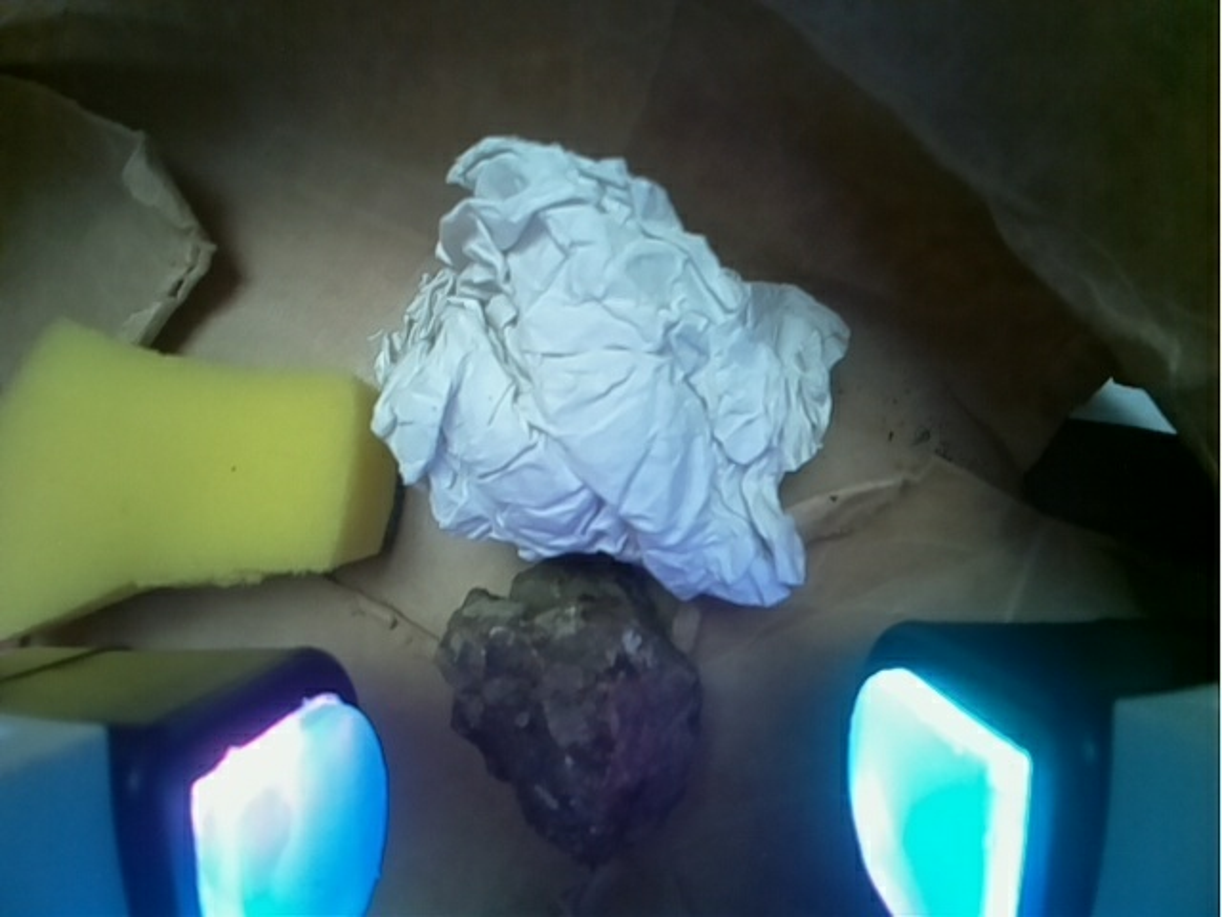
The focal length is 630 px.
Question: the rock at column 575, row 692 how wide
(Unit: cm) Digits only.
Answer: 2.8

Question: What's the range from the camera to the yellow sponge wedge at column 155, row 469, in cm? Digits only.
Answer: 7.8

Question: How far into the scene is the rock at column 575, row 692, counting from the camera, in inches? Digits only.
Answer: 2.8

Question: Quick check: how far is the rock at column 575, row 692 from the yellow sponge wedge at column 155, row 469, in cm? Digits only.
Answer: 6.0

